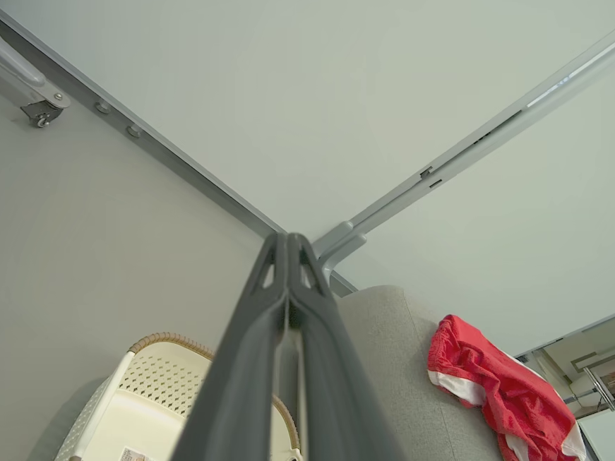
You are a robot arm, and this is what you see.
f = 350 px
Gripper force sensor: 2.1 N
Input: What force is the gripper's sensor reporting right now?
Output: 2.1 N
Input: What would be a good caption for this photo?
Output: A gripper reaches down between a cream basket and a red and white garment lying on a grey cushioned surface.
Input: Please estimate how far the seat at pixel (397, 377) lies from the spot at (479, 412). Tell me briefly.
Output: Approximately 13.1 cm.
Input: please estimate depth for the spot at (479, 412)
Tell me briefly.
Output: Roughly 55.7 cm from the viewpoint.
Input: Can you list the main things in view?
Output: Gripper fingers, woven-look basket, red and white garment, grey cushioned surface, whiteboard-like panels, caster wheel
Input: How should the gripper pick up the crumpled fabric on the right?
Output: Pinch a raised fold and lift gently
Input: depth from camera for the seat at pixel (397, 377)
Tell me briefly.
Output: 57.7 cm, roughly.
